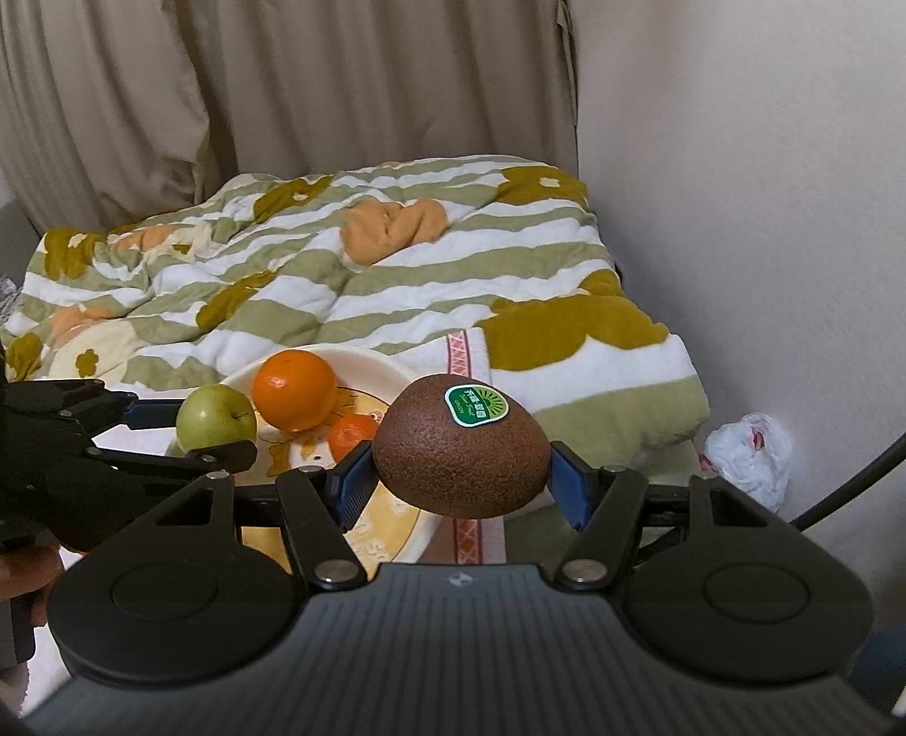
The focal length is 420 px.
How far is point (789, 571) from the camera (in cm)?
4.4
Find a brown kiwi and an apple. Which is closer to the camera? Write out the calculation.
Brown kiwi: pixel (448, 459), depth ≈ 11.7 cm
Apple: pixel (216, 418), depth ≈ 21.4 cm
Comparison: 11.7 < 21.4
Closer: brown kiwi
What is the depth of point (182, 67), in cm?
82.3
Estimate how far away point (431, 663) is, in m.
0.040
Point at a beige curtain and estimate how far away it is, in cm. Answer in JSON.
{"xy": [283, 102], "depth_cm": 108.9}
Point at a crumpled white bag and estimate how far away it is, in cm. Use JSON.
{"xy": [748, 453], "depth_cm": 49.0}
